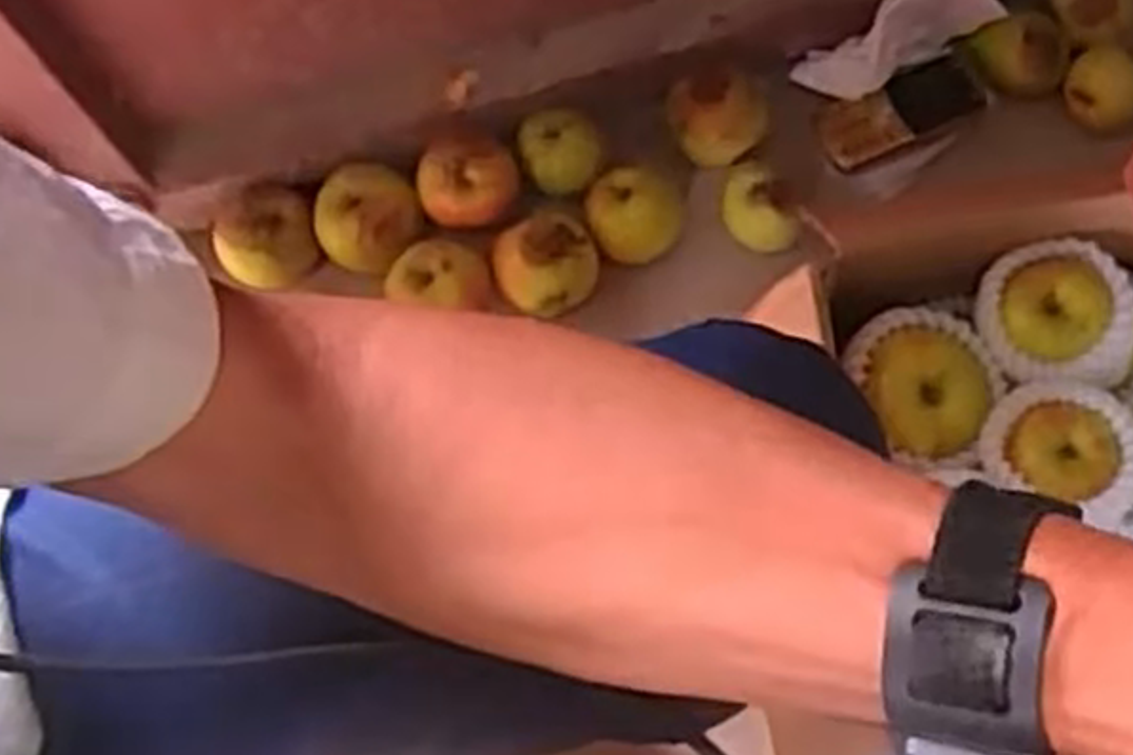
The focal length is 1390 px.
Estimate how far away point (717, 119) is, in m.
0.924
